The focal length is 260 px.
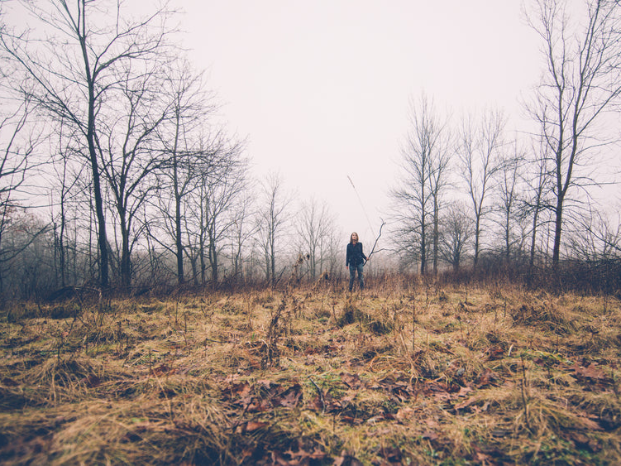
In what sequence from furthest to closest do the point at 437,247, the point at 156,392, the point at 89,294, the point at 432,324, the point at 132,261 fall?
1. the point at 437,247
2. the point at 132,261
3. the point at 89,294
4. the point at 432,324
5. the point at 156,392

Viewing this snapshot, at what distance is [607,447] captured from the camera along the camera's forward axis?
125 centimetres

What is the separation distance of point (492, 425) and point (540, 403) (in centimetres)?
45

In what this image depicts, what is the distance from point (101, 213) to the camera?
8012 mm

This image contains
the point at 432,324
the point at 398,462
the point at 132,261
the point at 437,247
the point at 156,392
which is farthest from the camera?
the point at 437,247

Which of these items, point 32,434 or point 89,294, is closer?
point 32,434

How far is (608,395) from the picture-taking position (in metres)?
1.61

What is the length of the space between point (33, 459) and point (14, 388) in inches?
43.1

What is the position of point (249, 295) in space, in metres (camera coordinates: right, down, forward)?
(-1.36, 1.56, 6.76)

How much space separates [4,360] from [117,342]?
0.90 m

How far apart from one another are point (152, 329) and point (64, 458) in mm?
2961

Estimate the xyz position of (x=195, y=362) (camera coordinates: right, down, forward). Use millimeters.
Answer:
(-1109, 1342, 2894)

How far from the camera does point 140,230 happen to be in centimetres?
939

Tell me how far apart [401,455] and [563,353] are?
2.45m

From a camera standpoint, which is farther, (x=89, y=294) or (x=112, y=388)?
(x=89, y=294)

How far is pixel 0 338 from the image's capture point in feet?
13.1

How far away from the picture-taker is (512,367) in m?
2.32

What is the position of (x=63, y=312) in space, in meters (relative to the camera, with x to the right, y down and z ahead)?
(-4.15, 1.40, 5.31)

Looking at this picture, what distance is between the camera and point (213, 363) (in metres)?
2.85

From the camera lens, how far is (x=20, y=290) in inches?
311

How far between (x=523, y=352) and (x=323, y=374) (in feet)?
7.14

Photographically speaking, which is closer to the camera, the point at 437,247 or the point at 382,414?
the point at 382,414

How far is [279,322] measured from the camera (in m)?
4.39
